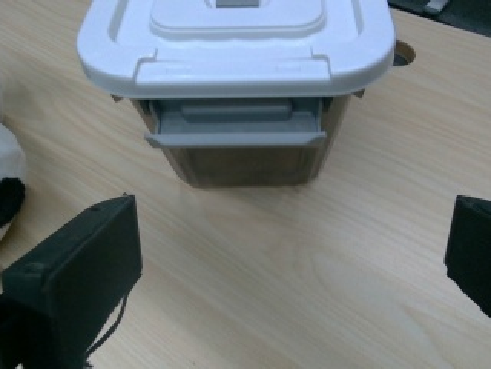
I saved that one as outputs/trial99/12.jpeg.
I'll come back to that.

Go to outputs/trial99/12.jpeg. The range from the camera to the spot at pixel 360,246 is 9.7 inches.
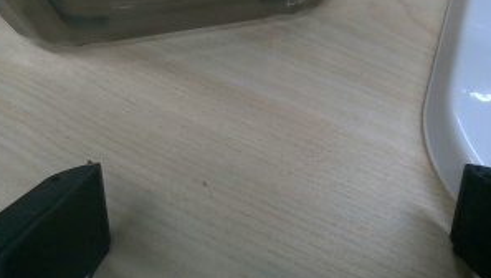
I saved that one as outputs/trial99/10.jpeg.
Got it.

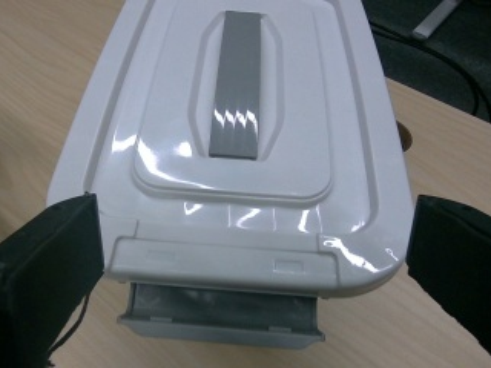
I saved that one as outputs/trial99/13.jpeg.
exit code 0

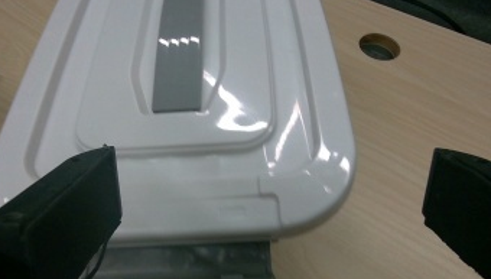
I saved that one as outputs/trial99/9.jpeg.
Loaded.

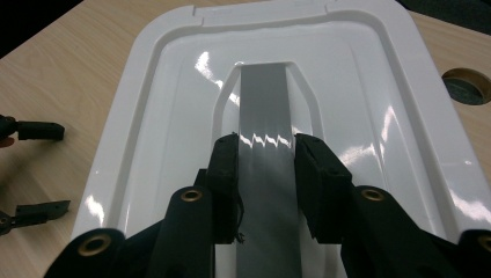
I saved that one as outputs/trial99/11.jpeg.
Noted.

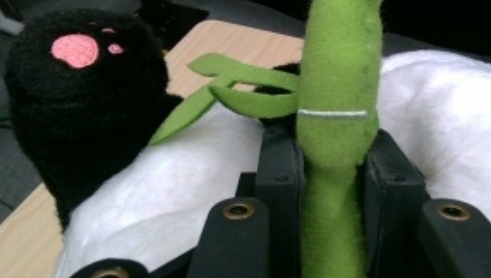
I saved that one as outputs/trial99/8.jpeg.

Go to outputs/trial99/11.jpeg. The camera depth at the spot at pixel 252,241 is 3.4 inches.
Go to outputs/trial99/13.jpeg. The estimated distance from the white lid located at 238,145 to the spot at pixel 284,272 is 2.6 inches.
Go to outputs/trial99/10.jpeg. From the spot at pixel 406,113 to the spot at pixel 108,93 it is 3.9 inches.
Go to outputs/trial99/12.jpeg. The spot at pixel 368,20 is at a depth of 6.8 inches.
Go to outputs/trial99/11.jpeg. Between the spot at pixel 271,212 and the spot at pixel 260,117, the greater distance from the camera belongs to the spot at pixel 260,117.
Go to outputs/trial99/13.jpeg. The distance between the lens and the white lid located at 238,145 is 6.5 inches.
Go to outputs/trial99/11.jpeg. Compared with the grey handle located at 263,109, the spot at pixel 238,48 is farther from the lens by 2.0 inches.
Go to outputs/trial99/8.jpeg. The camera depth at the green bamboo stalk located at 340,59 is 3.2 inches.
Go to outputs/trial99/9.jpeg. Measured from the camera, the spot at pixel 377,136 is 12.3 inches away.
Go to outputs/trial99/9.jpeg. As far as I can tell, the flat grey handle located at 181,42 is 7.3 inches from the camera.
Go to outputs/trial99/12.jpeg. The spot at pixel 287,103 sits 7.5 inches from the camera.
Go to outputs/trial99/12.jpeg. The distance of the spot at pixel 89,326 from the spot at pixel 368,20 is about 7.3 inches.
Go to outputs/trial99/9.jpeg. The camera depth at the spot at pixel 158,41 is 7.4 inches.
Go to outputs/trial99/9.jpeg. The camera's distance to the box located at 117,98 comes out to 6.5 inches.
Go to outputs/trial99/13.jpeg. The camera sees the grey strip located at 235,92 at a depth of 7.2 inches.
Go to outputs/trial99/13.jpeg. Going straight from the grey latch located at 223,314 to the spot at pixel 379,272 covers 2.8 inches.
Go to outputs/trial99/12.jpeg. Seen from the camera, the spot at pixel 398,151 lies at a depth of 11.5 inches.
